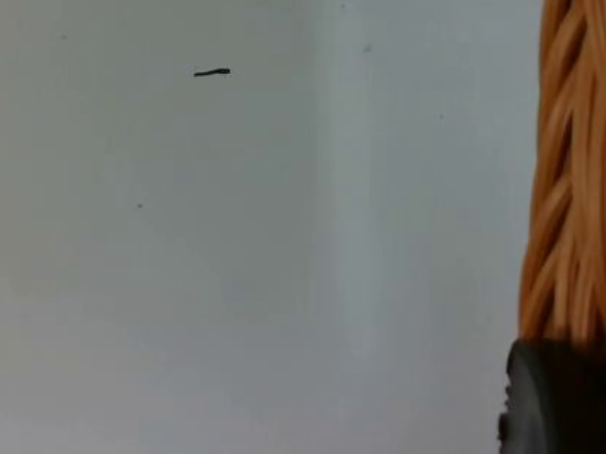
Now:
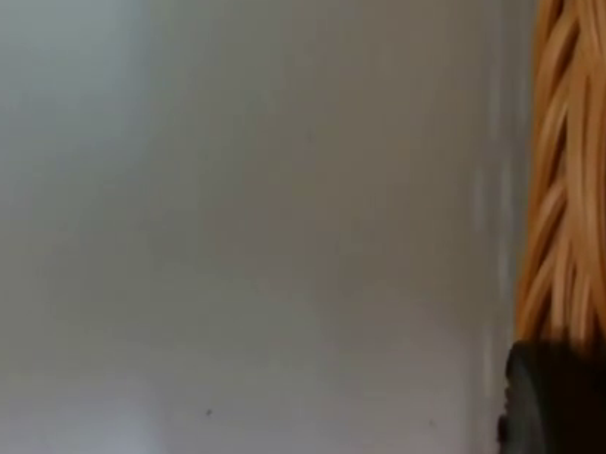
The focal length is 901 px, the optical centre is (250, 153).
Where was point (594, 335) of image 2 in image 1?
on the gripper
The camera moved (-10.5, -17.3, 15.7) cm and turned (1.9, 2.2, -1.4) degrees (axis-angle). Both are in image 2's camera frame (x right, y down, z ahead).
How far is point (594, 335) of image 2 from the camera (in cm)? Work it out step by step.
Match in image 1: it moves with the camera, so can't triangulate
Estimated depth ≈ 10.6 cm
